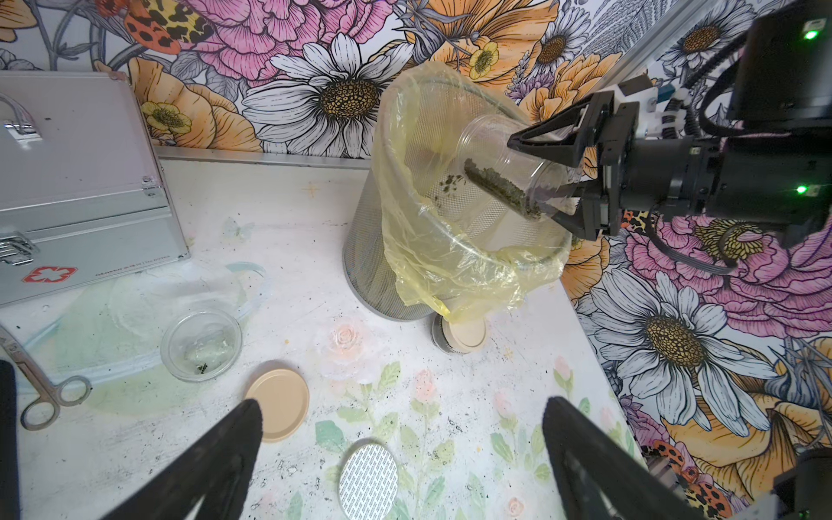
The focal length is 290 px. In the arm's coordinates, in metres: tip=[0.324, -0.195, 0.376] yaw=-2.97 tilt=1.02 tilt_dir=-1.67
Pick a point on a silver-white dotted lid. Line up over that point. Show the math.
Silver-white dotted lid: pixel (368, 486)
Where the gripper would land: (300, 419)
Error right in the picture ≈ 0.097 m
Error up in the picture ≈ -0.073 m
Picture right, in the arm's axes = (cos(yaw), sin(yaw)) = (cos(-2.97), sin(-2.97)) = (-0.985, -0.171)
Picture up, in the arm's axes = (-sin(yaw), cos(yaw)) = (0.171, -0.985)
Move = error right · picture right + error up · picture up = 0.097 · (-0.985, -0.171) + (-0.073) · (0.171, -0.985) = (-0.108, 0.055) m
New position = tip + move = (0.324, -0.195) + (-0.108, 0.055) = (0.216, -0.140) m
Distance to move = √((-0.108)² + 0.055²) = 0.121 m
Lined up to begin with (within 0.02 m)? 0.121 ≥ 0.02, so no
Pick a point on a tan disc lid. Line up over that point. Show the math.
Tan disc lid: pixel (278, 391)
Where the gripper would land: (300, 419)
Error right in the picture ≈ -0.033 m
Error up in the picture ≈ 0.031 m
Picture right, in the arm's axes = (cos(yaw), sin(yaw)) = (cos(-2.97), sin(-2.97)) = (-0.985, -0.171)
Picture up, in the arm's axes = (-sin(yaw), cos(yaw)) = (0.171, -0.985)
Move = error right · picture right + error up · picture up = -0.033 · (-0.985, -0.171) + 0.031 · (0.171, -0.985) = (0.038, -0.025) m
New position = tip + move = (0.324, -0.195) + (0.038, -0.025) = (0.362, -0.220) m
Distance to move = √(0.038² + (-0.025)²) = 0.045 m
Lined up to begin with (within 0.02 m)? 0.045 ≥ 0.02, so no
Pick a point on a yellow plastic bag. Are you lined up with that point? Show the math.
Yellow plastic bag: pixel (440, 226)
Where the gripper would land: (300, 419)
Error right in the picture ≈ 0.071 m
Error up in the picture ≈ 0.140 m
Picture right, in the arm's axes = (cos(yaw), sin(yaw)) = (cos(-2.97), sin(-2.97)) = (-0.985, -0.171)
Picture up, in the arm's axes = (-sin(yaw), cos(yaw)) = (0.171, -0.985)
Move = error right · picture right + error up · picture up = 0.071 · (-0.985, -0.171) + 0.140 · (0.171, -0.985) = (-0.046, -0.150) m
New position = tip + move = (0.324, -0.195) + (-0.046, -0.150) = (0.278, -0.345) m
Distance to move = √((-0.046)² + (-0.150)²) = 0.157 m
Lined up (within 0.02 m)? 0.157 ≥ 0.02, so no
